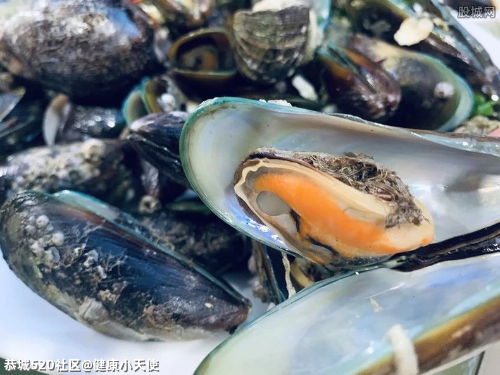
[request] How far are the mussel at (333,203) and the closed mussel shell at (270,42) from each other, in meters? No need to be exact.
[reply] 0.07 meters
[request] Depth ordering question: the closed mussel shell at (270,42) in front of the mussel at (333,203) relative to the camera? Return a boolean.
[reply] false
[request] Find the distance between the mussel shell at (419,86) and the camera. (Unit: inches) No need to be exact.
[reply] 9 inches
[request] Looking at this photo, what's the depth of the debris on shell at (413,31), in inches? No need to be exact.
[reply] 9 inches
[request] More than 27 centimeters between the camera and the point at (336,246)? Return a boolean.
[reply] false
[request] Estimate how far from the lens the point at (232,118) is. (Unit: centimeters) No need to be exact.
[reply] 17 centimeters
